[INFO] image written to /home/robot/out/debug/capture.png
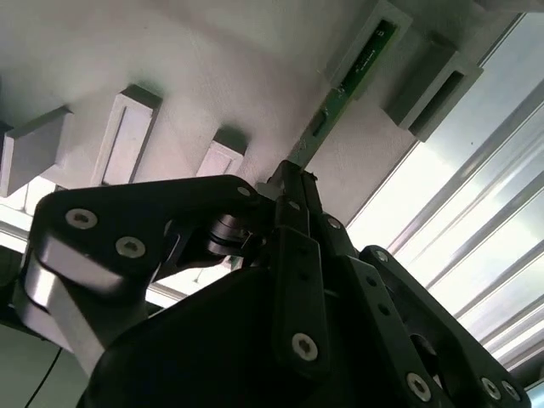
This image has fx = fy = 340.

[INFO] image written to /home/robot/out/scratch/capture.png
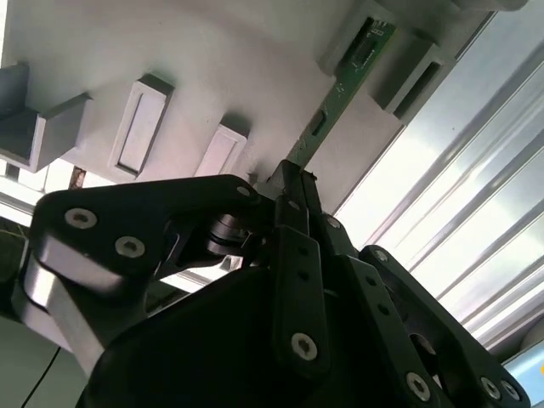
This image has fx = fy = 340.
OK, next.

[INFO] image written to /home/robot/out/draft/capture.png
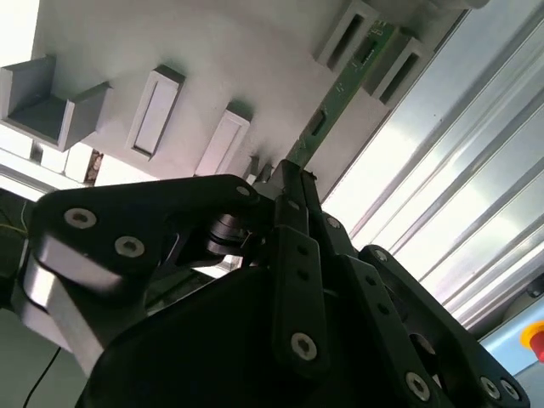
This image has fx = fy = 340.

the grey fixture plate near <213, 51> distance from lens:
19.7 cm
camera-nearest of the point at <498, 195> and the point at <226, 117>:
the point at <226, 117>
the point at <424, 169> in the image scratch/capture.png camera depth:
21.1 cm
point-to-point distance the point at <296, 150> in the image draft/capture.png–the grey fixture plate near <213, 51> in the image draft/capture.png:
8.3 cm
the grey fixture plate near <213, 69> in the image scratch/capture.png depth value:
17.7 cm
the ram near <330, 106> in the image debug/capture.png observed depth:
15.1 cm
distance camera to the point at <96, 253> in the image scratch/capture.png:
6.9 cm
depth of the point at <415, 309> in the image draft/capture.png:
10.6 cm
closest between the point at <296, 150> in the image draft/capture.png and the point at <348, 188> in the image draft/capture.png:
the point at <296, 150> in the image draft/capture.png
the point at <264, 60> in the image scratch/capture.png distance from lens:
17.4 cm
